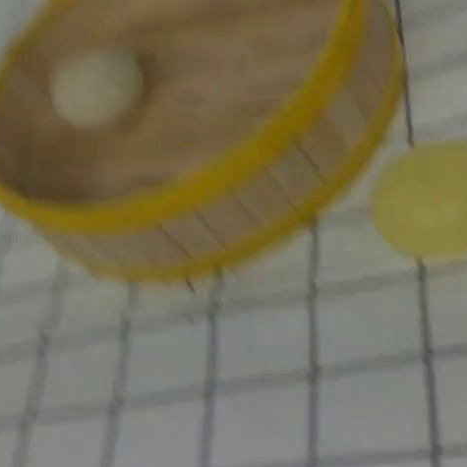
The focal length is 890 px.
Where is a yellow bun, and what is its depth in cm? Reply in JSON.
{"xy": [441, 199], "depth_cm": 35.2}
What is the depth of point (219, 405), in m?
0.394
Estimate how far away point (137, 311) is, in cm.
46.0
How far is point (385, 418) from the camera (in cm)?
34.4
